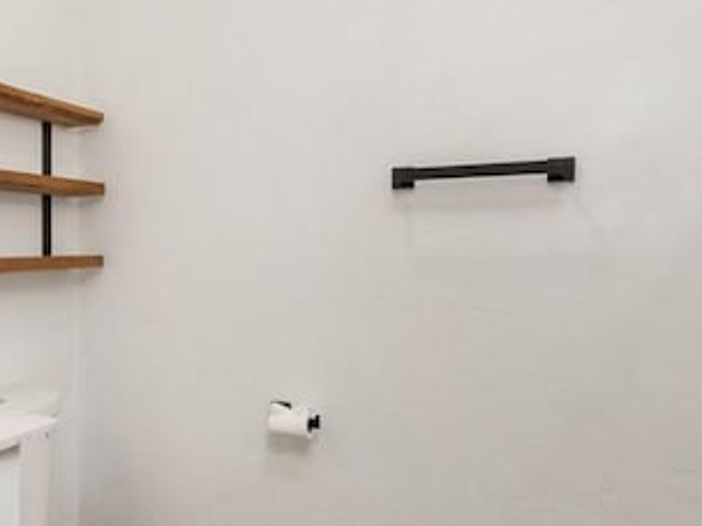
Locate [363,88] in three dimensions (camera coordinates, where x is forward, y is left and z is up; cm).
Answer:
(177, -2, 46)

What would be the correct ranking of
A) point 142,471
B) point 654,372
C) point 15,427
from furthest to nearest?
point 142,471 → point 654,372 → point 15,427

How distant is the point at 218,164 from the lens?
6.18ft

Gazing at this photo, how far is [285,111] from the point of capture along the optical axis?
5.99 feet

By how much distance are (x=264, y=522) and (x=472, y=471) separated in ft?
1.96

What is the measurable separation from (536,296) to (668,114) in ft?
1.56

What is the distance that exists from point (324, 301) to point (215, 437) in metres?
0.53

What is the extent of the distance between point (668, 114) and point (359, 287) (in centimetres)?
78

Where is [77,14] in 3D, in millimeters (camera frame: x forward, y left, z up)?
(2010, 891, 812)

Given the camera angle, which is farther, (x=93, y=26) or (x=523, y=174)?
(x=93, y=26)

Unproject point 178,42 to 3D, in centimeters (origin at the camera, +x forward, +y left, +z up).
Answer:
(191, 52, 66)

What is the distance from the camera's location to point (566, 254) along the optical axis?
1.65 metres

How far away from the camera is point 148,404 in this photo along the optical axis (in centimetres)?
198

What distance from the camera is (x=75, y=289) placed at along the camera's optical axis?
79.7 inches

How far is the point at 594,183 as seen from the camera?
5.35 feet

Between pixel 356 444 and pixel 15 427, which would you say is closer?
pixel 15 427

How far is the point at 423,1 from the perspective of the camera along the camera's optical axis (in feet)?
5.64

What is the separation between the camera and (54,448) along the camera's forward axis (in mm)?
1914

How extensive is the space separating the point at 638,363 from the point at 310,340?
2.47 ft

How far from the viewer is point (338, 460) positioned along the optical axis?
5.96ft

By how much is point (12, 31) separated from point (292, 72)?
2.71 feet

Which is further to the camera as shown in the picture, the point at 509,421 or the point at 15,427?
the point at 509,421

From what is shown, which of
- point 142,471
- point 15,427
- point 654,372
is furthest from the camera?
point 142,471
